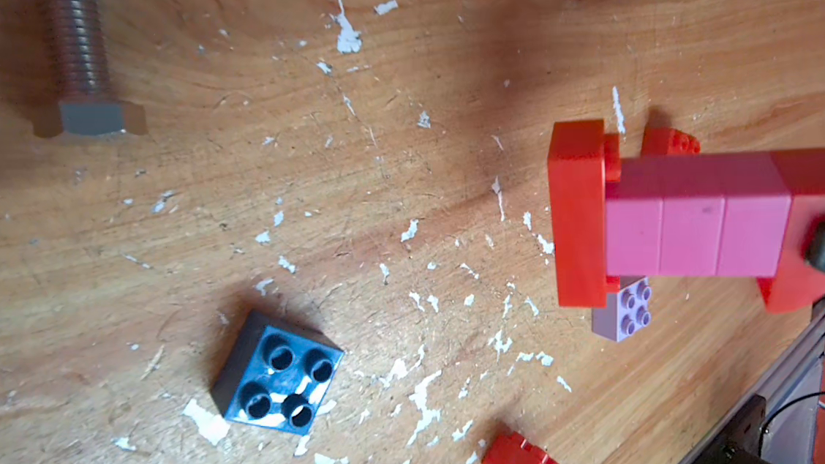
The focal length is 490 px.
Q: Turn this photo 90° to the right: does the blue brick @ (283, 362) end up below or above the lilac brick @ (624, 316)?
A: Above
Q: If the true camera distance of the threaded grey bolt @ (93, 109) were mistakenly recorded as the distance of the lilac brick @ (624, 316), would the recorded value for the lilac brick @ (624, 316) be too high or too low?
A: Too low
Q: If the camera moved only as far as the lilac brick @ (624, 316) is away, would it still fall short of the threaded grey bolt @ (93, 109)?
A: No
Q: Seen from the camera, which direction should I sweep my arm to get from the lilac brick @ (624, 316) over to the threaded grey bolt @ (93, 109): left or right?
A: Left
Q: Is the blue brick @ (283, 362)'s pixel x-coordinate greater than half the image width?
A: No
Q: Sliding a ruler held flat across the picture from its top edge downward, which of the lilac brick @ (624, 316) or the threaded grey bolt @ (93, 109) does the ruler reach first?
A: The threaded grey bolt
